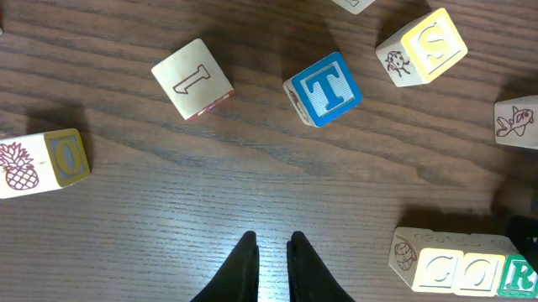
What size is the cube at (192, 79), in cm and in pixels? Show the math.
True size ≈ 3.1 cm
Edges: (175, 53), (210, 107)
Apparent size = √((210 - 175)² + (107 - 53)²) = 64 px
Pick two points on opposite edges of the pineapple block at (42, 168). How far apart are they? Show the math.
True size ≈ 2.9 cm
Edges: (36, 134), (46, 191)
Apparent size = √((46 - 36)² + (191 - 134)²) = 58 px
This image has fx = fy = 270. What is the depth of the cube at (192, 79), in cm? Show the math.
Distance from the camera = focal length · true size / apparent size = 270 · 3.1 / 64 = 13.1 cm
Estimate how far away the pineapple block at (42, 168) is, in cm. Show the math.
Distance from the camera = focal length · true size / apparent size = 270 · 2.9 / 58 = 13.5 cm
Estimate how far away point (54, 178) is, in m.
0.137
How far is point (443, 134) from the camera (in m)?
0.188
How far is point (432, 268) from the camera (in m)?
0.169
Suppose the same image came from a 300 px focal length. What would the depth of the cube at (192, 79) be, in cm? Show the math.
Distance from the camera = focal length · true size / apparent size = 300 · 3.1 / 64 = 14.5 cm
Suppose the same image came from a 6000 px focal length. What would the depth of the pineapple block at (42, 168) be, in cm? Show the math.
Distance from the camera = focal length · true size / apparent size = 6000 · 2.9 / 58 = 300.0 cm
